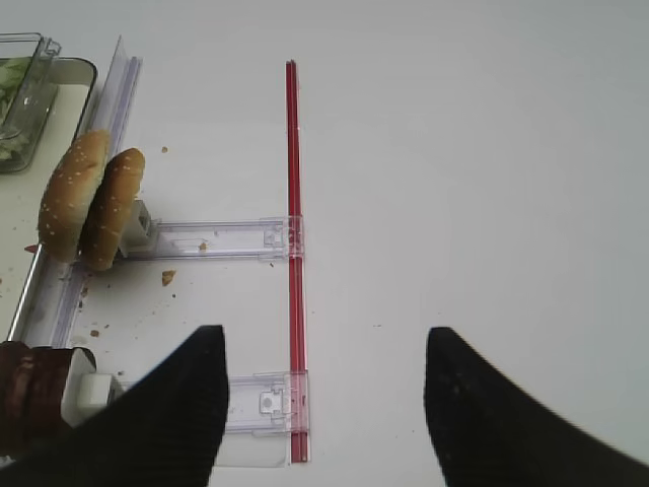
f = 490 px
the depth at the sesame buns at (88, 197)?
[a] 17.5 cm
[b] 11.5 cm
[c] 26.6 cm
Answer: c
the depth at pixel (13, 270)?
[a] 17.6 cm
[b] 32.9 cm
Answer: b
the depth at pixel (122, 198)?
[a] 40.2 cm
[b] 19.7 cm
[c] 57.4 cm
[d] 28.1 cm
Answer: d
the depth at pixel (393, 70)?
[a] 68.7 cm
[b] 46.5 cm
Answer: b
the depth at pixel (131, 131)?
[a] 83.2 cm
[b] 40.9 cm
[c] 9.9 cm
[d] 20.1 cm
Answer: b
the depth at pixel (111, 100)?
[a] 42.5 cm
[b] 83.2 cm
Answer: a
